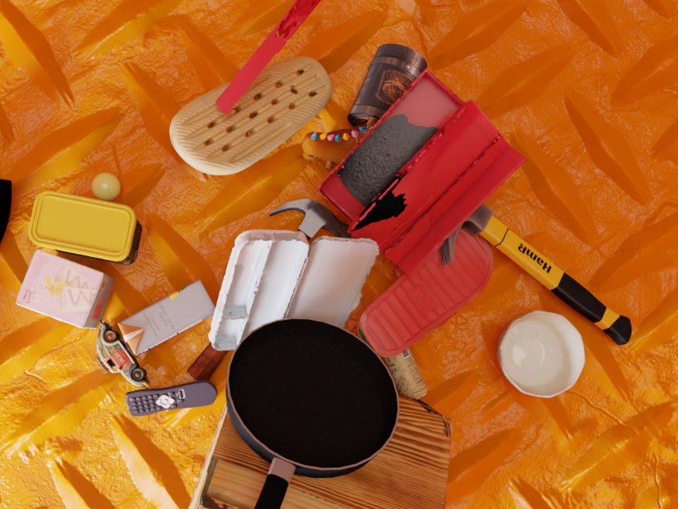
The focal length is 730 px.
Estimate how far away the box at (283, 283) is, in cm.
93.9
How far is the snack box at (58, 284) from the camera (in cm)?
97.9
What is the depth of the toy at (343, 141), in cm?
100.0
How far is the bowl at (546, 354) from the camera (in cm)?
101.1
